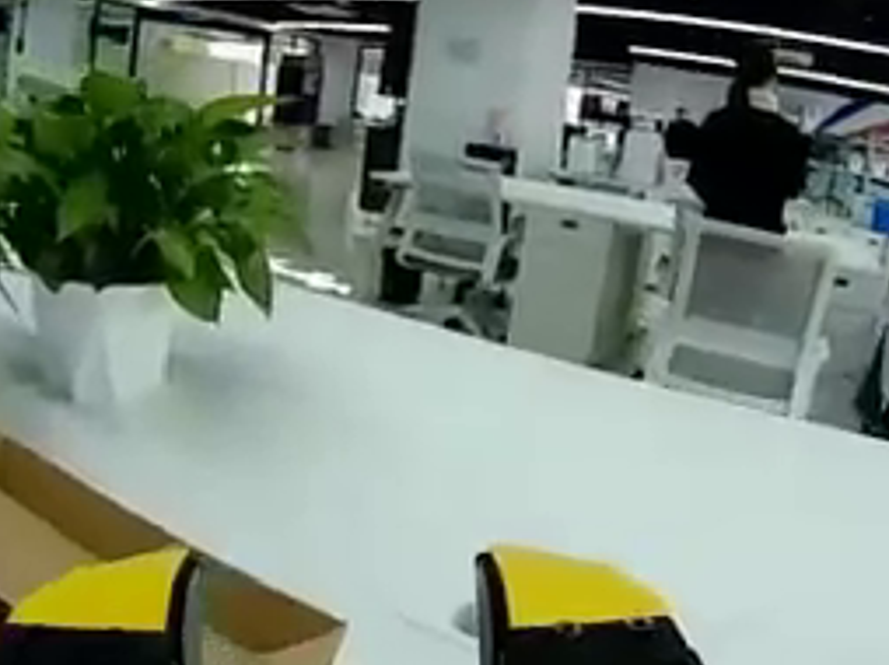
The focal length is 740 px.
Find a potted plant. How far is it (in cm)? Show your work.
Position in the image: (134, 201)
Endpoints: (22, 271), (256, 129)
Size in the image = √((256 - 22)² + (271 - 129)²) = 274 px
Physical size ≈ 26.4 cm
Depth = focal length × physical size / size in the image = 740 × 26.4 / 274 = 71.3 cm
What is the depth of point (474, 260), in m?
3.332
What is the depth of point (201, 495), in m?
0.557
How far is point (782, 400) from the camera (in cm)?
176.6
